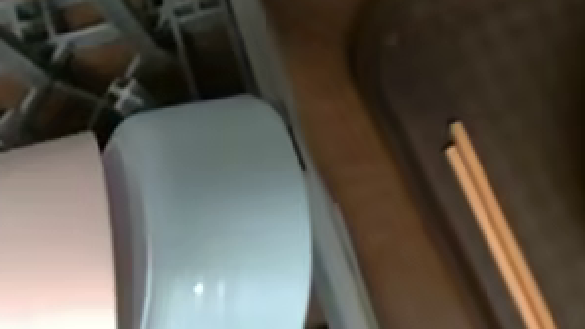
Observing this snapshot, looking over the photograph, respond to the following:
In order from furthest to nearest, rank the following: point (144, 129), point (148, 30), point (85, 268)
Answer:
point (148, 30)
point (144, 129)
point (85, 268)

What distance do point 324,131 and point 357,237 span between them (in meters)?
0.059

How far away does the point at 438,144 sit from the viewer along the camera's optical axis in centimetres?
33.7

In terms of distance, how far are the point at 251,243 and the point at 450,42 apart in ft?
0.628

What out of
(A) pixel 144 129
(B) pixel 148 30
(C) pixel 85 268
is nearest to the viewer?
(C) pixel 85 268

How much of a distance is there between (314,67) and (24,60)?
0.138 m

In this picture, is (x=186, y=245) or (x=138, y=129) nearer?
(x=186, y=245)

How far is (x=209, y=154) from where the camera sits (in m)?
0.224

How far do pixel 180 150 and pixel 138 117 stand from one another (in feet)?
0.089

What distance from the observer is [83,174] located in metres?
0.226

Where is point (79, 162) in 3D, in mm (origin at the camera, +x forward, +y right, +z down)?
(231, -71, -1)

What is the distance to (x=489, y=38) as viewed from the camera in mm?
346

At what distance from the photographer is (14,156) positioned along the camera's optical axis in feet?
0.791

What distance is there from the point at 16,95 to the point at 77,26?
46mm

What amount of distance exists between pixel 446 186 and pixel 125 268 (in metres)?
0.179

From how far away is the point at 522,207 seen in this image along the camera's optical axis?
32.8 cm

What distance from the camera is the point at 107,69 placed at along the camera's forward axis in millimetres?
349

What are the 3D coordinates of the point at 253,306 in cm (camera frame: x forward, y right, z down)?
(21.5, -1.2, 4.6)

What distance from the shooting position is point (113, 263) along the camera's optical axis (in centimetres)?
21.3

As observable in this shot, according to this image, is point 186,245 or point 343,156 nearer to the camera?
point 186,245

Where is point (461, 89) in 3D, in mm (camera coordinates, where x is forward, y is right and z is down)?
(341, 93, -41)

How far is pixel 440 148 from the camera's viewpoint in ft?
1.104

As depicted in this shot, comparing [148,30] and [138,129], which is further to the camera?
[148,30]
